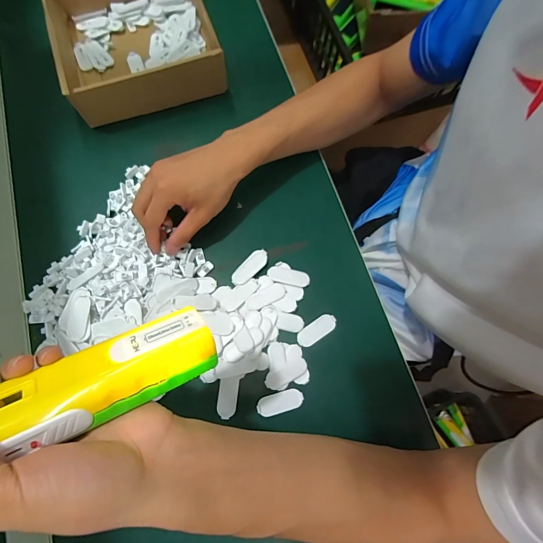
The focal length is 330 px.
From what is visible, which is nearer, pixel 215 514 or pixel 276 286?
pixel 215 514

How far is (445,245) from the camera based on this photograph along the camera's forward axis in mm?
349

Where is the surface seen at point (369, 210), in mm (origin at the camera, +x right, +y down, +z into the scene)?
(142, -91, 503)

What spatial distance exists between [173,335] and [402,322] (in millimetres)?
365

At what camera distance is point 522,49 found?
0.254 m

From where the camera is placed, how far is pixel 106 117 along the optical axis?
0.420 m

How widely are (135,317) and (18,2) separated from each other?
1.844ft

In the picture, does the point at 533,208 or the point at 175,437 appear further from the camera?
the point at 533,208

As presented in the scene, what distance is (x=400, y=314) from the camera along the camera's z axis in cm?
47.4

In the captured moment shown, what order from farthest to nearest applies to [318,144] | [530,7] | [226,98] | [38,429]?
[226,98]
[318,144]
[530,7]
[38,429]

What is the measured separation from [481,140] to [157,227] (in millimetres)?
319

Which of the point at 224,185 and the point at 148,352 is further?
the point at 224,185

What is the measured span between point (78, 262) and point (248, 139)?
23.8 centimetres

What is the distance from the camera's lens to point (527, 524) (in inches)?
8.71

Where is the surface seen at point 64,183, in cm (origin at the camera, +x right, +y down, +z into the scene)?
(-28.3, -12.0, 43.2)

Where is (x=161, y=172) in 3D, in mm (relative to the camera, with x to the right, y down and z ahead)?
(-115, -102, 335)

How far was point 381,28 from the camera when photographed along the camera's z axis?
0.549m

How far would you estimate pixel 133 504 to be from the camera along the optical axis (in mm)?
156

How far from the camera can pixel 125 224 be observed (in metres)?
0.385

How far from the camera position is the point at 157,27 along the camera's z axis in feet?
1.575

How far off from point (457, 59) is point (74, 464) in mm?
420

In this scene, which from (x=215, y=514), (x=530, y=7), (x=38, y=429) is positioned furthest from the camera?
(x=530, y=7)

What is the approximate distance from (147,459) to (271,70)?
1.851ft
